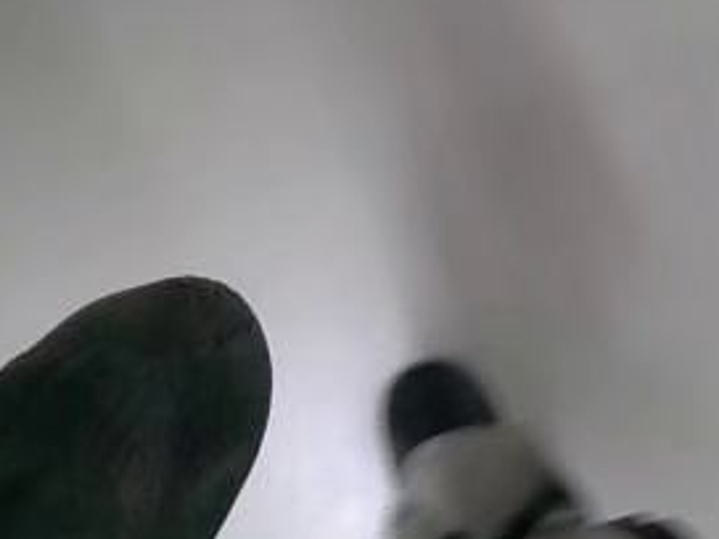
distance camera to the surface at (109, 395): 78 millimetres
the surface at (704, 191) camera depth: 625 millimetres
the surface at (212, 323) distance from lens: 96 millimetres
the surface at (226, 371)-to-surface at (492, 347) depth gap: 532 millimetres
